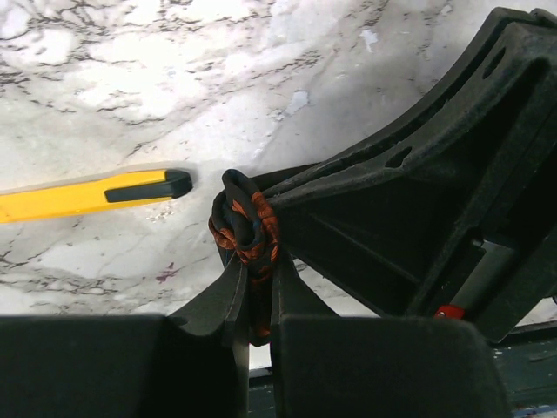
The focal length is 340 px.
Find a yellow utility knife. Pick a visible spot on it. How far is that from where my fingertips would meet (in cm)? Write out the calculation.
Where the fingertips would meet: pixel (265, 256), depth ~ 14.9 cm
Yellow utility knife: pixel (137, 187), depth ~ 15.5 cm
Forward = object depth - fingertip depth = 15.5 - 14.9 = 0.6 cm
Right of the fingertips ~ -5.8 cm
Down from the fingertips ~ -3.0 cm
Total distance = sqrt(forward**2 + right**2 + down**2) = sqrt(0.6**2 + (-5.8)**2 + (-3.0)**2) = 6.6 cm
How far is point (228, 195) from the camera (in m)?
0.145
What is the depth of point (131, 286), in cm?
18.6
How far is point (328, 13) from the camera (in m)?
0.145
